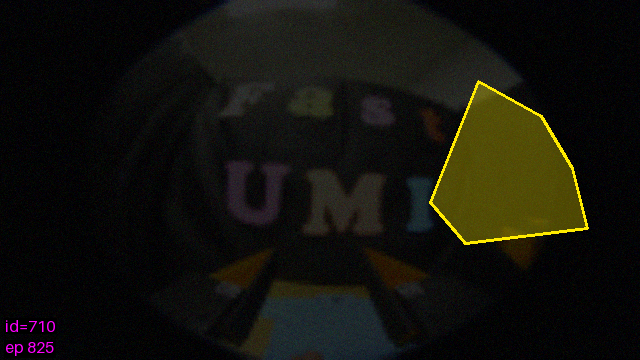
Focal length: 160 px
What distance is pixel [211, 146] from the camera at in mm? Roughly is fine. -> 682
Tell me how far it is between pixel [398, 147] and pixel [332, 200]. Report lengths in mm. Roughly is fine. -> 440
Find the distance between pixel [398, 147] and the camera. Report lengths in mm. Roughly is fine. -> 693
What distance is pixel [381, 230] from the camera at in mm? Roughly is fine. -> 600
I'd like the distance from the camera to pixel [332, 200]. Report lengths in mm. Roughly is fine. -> 622
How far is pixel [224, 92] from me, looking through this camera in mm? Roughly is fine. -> 816
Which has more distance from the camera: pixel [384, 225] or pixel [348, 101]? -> pixel [348, 101]
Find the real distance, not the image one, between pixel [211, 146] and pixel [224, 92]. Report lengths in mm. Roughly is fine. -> 553
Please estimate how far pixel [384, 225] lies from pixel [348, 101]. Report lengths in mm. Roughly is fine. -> 747
